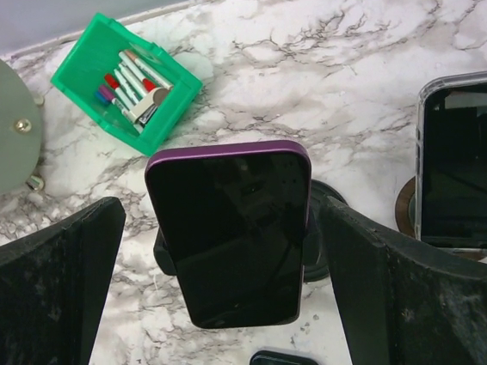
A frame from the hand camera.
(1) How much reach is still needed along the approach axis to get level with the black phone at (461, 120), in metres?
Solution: 0.067
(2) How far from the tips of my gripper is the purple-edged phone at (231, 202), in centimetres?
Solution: 0.6
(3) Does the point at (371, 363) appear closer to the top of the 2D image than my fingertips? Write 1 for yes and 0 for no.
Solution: 0
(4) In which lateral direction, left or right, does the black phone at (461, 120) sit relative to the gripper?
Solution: right
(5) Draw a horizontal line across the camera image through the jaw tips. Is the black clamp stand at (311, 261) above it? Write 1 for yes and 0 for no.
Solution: 0
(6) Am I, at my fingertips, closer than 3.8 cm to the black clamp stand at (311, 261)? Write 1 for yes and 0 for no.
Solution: 0
